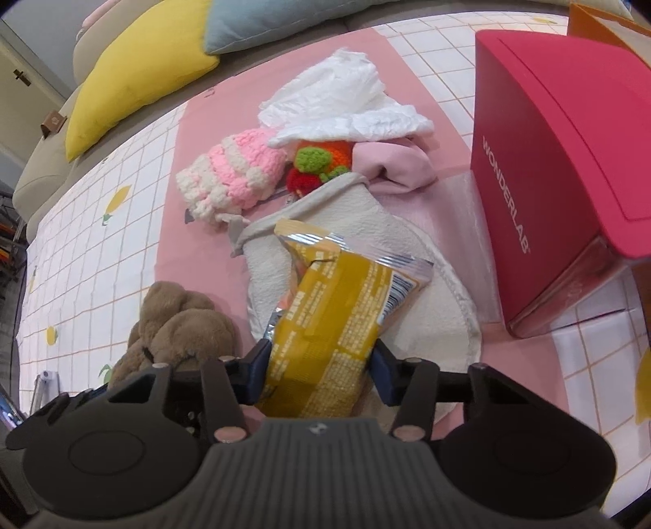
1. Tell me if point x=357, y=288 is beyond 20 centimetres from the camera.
No.
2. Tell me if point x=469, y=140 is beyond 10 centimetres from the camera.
Yes.
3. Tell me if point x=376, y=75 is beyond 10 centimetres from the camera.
Yes.
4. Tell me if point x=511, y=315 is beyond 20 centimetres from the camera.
No.
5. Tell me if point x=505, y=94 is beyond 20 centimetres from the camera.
No.
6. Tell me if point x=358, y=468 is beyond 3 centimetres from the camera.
Yes.
